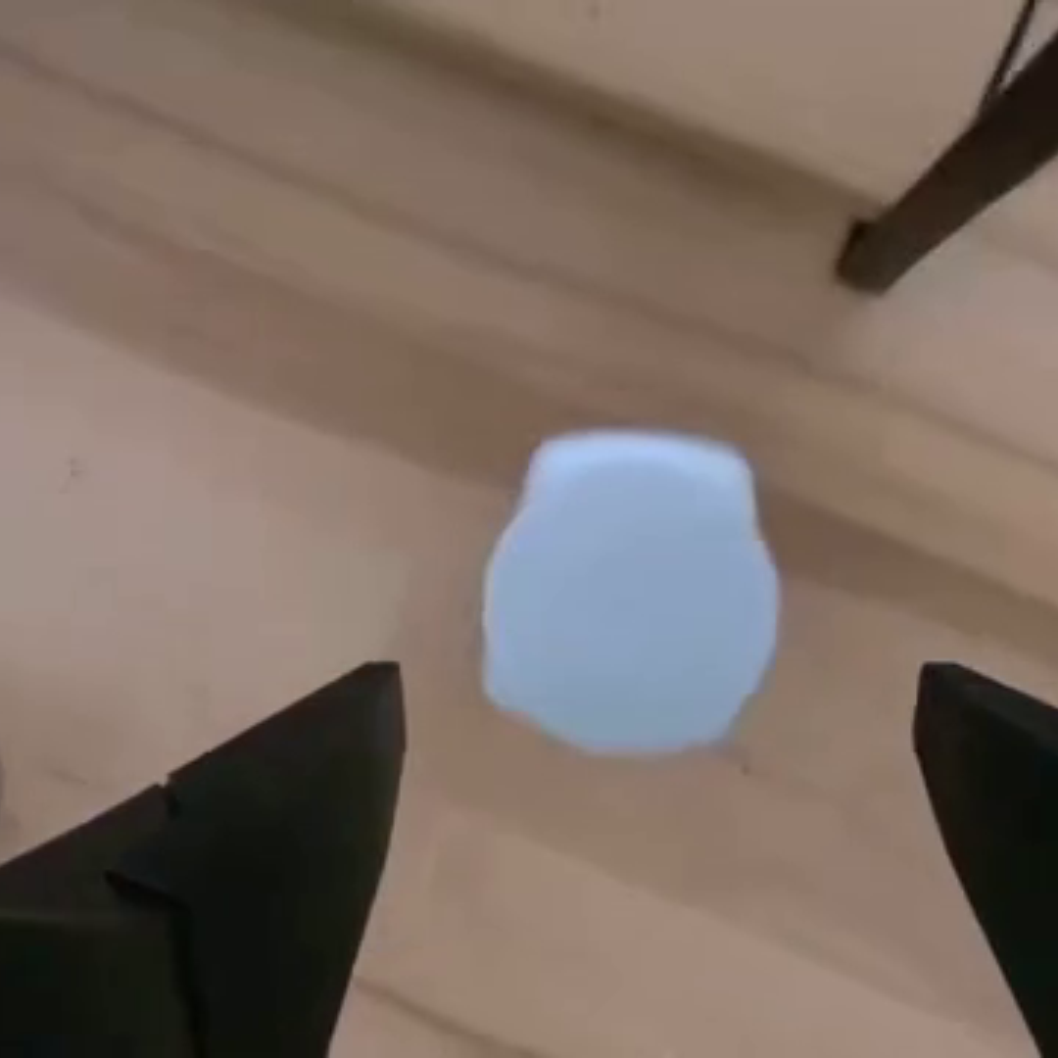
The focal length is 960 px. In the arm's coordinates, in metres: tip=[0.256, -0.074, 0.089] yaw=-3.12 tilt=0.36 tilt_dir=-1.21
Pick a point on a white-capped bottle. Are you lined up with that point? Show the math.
White-capped bottle: pixel (630, 592)
Going straight down, the gripper lands at: (674, 673)
Gap right in the image ≈ -0.006 m
Gap up in the image ≈ 0.010 m
Image right, in the arm's axes = (cos(yaw), sin(yaw)) = (cos(-3.12), sin(-3.12)) = (-1.000, -0.022)
Image up, in the arm's axes = (-sin(yaw), cos(yaw)) = (0.022, -1.000)
Move = gap right · image right + gap up · image up = -0.006 · (-1.000, -0.022) + 0.010 · (0.022, -1.000) = (0.006, -0.010) m
Target = tip + move = (0.256, -0.074) + (0.006, -0.010) = (0.262, -0.084) m
Distance to move = √(0.006² + (-0.010)²) = 0.012 m
Lined up (within 0.02 m)? 0.012 < 0.02, so yes
